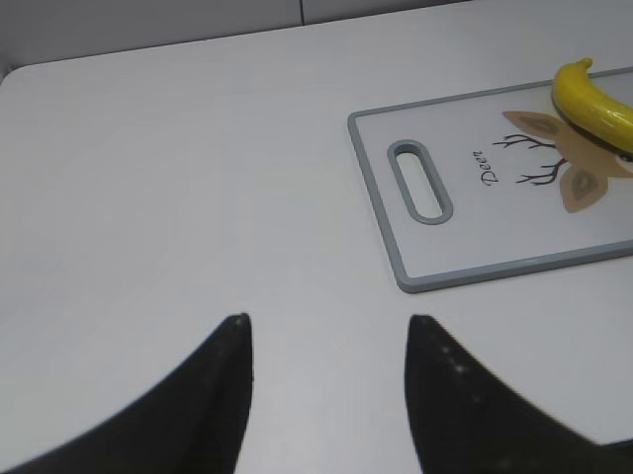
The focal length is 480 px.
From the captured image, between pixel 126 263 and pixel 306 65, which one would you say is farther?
pixel 306 65

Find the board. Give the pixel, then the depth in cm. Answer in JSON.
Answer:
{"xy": [475, 272], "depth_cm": 38.8}

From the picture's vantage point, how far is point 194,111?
55.5 cm

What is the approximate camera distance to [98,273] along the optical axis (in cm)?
42.1

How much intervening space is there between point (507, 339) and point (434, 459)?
0.289 metres

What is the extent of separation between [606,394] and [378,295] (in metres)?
0.167

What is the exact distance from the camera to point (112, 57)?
0.639 metres

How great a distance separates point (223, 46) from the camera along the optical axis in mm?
637

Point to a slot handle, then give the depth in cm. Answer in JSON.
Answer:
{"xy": [417, 180], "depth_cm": 46.2}

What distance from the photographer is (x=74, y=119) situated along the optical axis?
56.0cm

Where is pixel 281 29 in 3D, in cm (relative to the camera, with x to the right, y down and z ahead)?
(-5.1, -26.0, 65.3)

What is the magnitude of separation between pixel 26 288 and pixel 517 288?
15.99 inches

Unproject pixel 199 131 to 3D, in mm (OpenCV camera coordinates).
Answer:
(-131, -99, 531)

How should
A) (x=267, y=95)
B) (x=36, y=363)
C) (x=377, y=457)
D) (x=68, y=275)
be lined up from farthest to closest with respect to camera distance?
(x=267, y=95) → (x=68, y=275) → (x=36, y=363) → (x=377, y=457)

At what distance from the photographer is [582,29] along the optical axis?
0.602m

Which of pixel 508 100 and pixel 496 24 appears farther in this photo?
pixel 496 24

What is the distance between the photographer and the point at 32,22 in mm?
607

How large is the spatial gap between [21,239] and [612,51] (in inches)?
26.06

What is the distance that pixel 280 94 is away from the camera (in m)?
0.563
